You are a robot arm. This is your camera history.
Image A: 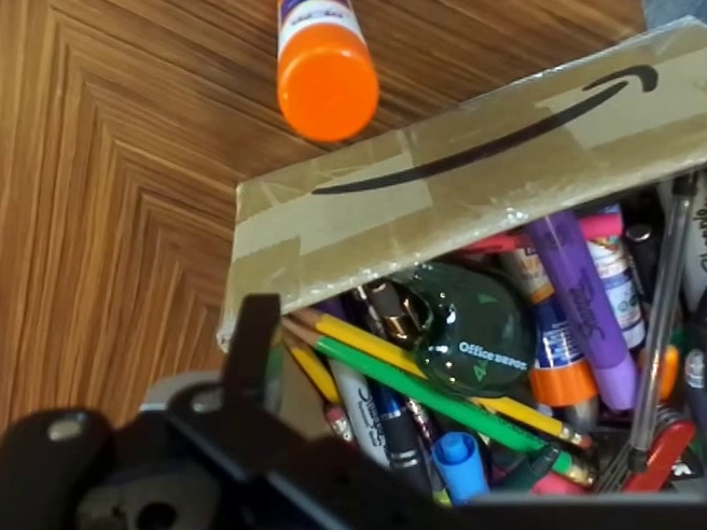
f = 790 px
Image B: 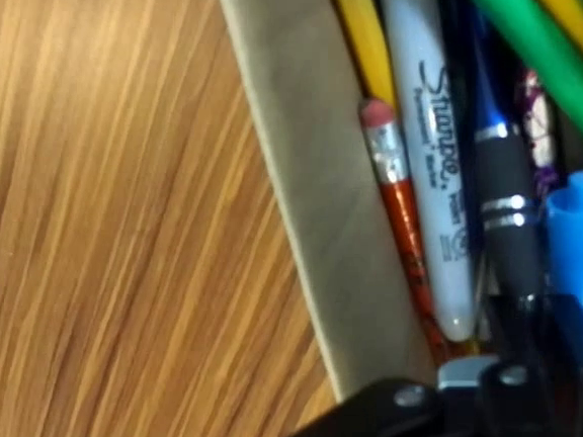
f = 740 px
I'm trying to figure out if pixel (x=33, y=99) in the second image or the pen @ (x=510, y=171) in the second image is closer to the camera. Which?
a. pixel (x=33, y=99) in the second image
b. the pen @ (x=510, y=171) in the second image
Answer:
b.
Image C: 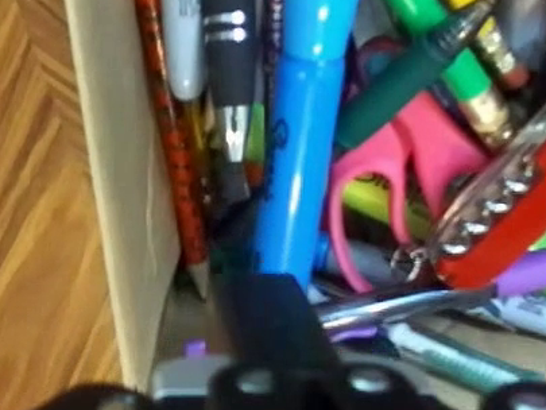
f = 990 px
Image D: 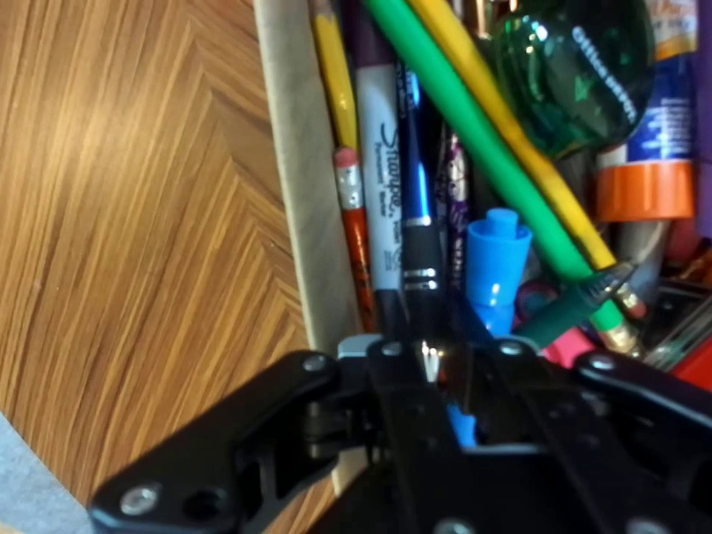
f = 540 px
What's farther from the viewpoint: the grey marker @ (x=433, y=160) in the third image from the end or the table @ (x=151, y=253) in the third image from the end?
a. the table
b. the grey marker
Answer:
a.
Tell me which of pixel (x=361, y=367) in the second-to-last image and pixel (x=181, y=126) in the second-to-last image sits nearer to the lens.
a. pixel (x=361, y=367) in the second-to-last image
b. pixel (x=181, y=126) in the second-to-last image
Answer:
a.
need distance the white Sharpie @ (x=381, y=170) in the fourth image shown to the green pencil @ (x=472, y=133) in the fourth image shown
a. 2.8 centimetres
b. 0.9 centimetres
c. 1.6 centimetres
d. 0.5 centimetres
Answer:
a.
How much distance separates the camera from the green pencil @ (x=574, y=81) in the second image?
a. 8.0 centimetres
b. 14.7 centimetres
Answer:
b.
